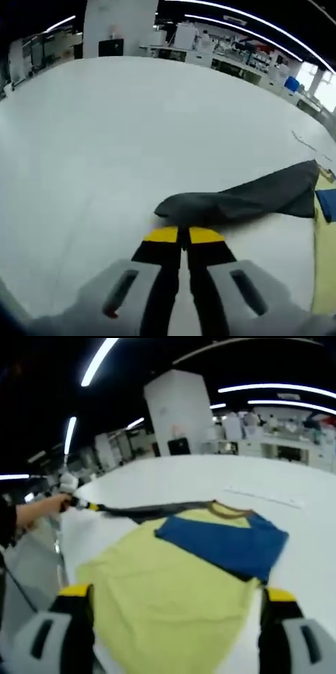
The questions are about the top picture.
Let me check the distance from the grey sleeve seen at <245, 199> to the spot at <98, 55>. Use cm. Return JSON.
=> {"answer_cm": 252.8}
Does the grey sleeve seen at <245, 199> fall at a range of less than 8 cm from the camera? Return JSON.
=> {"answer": false}
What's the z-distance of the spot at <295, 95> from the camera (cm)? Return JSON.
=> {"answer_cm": 154.2}
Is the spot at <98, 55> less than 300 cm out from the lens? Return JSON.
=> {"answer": true}
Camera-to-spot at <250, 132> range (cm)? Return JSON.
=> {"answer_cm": 31.8}
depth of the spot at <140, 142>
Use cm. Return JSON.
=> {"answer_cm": 24.3}
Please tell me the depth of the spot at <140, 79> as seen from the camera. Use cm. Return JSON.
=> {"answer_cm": 45.4}
